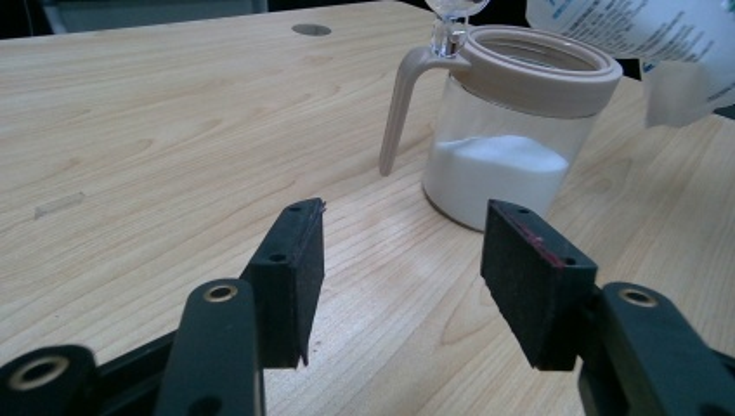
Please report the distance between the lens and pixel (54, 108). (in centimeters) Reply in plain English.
About 26.5 cm from the camera.
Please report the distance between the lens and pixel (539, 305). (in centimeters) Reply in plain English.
About 7.5 cm from the camera.
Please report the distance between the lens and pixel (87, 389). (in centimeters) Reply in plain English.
About 5.3 cm from the camera.
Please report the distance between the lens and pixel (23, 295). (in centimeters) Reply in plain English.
About 15.4 cm from the camera.
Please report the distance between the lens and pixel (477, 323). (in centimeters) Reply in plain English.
About 16.9 cm from the camera.
